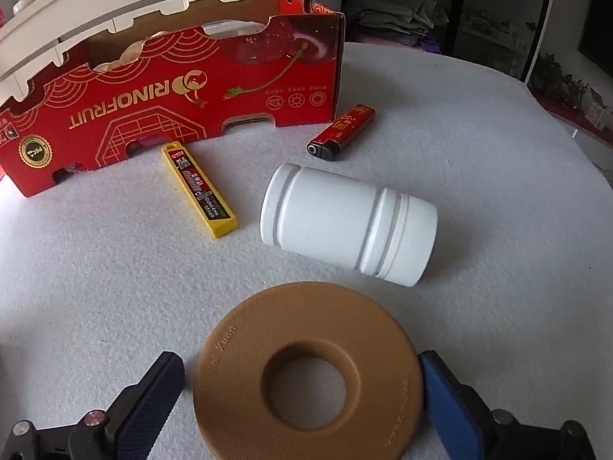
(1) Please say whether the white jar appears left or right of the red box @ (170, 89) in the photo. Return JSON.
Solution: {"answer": "right"}
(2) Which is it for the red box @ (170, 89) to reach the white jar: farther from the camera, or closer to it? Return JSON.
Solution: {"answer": "closer"}
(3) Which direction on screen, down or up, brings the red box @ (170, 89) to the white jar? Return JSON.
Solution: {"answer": "down"}
